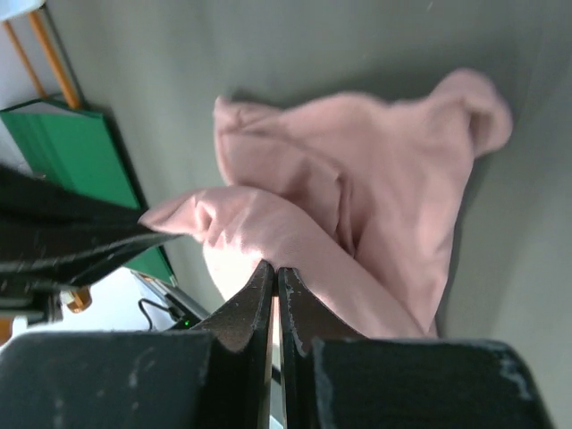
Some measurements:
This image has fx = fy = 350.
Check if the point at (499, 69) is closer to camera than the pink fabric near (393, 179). yes
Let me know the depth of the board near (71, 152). Maybe 54.1 centimetres.
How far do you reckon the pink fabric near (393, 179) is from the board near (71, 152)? ~53.6 centimetres
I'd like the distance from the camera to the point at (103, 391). About 3.0 centimetres.
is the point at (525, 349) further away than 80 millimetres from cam yes
